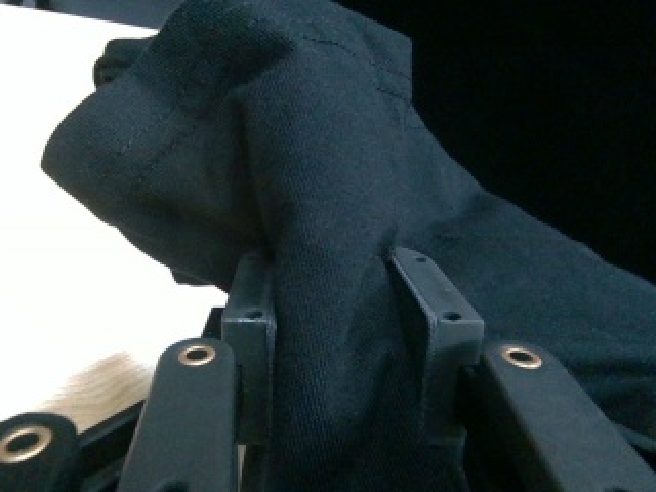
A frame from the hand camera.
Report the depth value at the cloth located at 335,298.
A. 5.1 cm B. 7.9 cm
B.
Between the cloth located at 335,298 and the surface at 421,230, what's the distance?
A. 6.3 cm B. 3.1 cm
A.
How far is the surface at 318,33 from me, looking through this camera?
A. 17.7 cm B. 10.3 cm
B.
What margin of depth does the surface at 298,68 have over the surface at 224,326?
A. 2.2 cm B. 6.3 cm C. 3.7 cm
A.
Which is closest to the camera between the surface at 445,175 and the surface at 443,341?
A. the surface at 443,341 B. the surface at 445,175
A.
